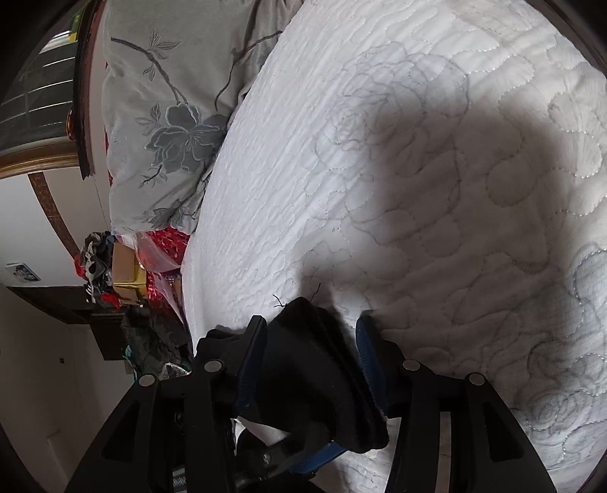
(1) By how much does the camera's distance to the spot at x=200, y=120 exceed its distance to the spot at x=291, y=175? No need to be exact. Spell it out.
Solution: thirteen centimetres
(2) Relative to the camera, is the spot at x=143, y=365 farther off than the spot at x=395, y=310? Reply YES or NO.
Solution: YES
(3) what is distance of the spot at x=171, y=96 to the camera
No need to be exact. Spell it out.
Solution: twenty-three centimetres
